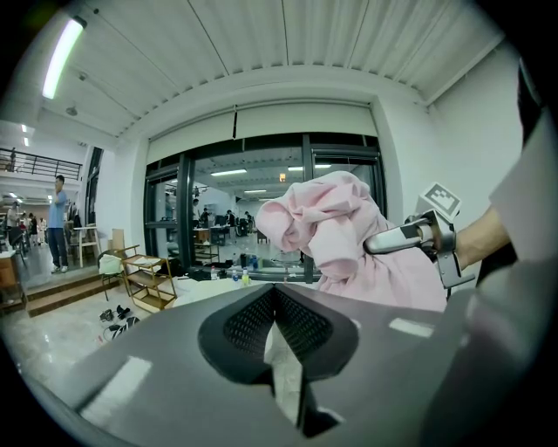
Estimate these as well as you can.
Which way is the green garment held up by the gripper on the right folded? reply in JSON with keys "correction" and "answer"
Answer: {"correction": "the garment held up on the right is pink, not green", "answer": "it looks bunched up rather than neatly folded"}
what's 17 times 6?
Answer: 17 times 6 is 102.
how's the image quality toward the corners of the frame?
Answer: The corners are black from heavy fisheye vignetting.
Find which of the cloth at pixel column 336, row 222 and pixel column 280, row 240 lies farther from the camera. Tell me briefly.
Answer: Pixel column 280, row 240 is further away.
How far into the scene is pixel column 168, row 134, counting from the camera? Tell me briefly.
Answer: It's 58.5in away.
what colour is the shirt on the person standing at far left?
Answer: light blue
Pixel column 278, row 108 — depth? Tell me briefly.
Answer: It's roughly 51.2in from the lens.
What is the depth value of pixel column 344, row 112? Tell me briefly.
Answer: I'd say 47.9in.
